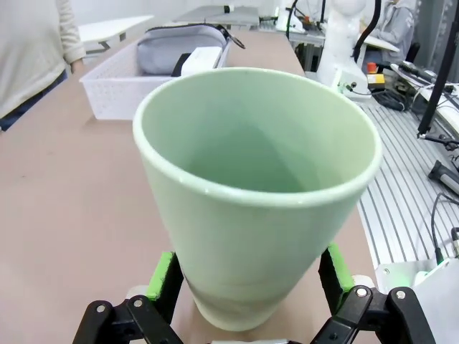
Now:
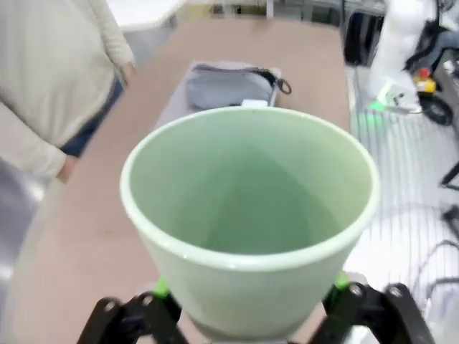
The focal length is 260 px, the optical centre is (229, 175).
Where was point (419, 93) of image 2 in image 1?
[370, 85]
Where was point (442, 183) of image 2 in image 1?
[418, 134]
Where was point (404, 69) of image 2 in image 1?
[353, 56]
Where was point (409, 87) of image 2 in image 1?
[360, 75]
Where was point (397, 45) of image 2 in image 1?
[343, 32]
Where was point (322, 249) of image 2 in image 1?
on the gripper
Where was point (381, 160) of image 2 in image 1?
hidden
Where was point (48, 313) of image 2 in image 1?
out of view
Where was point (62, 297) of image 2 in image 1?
out of view
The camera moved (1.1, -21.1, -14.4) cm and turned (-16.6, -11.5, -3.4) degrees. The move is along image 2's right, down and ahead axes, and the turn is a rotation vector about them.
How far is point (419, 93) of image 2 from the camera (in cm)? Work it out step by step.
Same point in image 1: (370, 85)
Lens distortion: too large to triangulate
Depth: about 73.9 cm
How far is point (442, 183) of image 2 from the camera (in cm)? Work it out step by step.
Same point in image 1: (418, 134)
Lens distortion: too large to triangulate
Depth: about 48.1 cm
